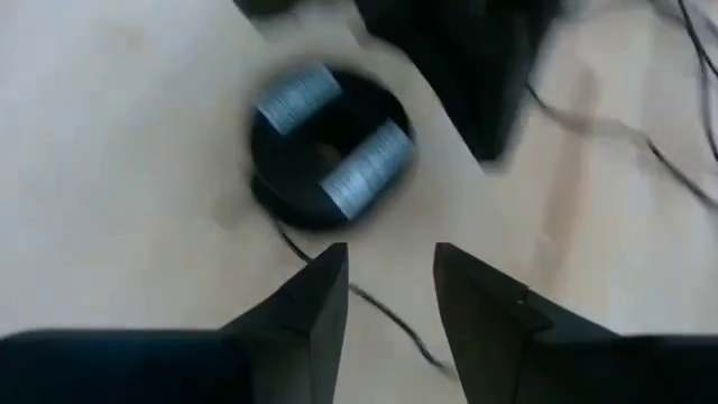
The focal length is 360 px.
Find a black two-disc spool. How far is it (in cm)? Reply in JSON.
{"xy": [332, 141], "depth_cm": 15.1}
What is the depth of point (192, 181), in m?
0.163
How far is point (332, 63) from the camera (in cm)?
19.7
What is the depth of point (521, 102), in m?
0.136
